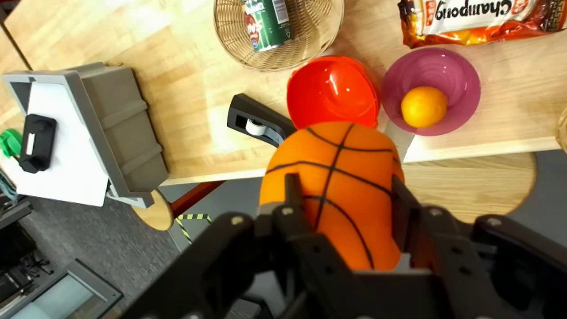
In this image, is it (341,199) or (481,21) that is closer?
(341,199)

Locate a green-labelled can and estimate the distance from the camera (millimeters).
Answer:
(268,26), 464 millimeters

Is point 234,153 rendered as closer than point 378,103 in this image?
No

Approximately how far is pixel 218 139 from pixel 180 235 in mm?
2524

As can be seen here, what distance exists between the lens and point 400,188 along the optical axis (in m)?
0.147

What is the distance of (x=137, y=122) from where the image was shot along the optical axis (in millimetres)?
791

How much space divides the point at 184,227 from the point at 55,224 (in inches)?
135.12

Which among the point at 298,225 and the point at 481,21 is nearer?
the point at 298,225

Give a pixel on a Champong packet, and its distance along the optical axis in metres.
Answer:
[474, 19], 0.366 metres

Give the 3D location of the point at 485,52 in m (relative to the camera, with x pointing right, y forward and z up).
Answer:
(0.253, 0.408, 0.134)

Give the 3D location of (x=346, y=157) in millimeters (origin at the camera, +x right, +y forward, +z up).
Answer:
(30, 156, 1)

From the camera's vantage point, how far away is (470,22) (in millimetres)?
370

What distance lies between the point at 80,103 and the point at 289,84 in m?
0.451

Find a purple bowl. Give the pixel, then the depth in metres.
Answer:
(463, 90), 0.437 metres

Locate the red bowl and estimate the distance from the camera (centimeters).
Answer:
(330, 92), 53.4 centimeters

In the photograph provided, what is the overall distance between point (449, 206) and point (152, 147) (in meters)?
0.795

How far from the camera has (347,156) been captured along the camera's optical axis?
157mm

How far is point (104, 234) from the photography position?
13.745 feet

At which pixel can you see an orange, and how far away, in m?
(424,107), 0.425 m

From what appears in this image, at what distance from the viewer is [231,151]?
74.0 centimetres

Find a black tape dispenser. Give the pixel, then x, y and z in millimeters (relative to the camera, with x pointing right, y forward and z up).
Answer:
[247,110], at (-66, 595, 89)

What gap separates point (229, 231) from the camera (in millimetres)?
109

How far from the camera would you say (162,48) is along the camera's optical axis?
687mm
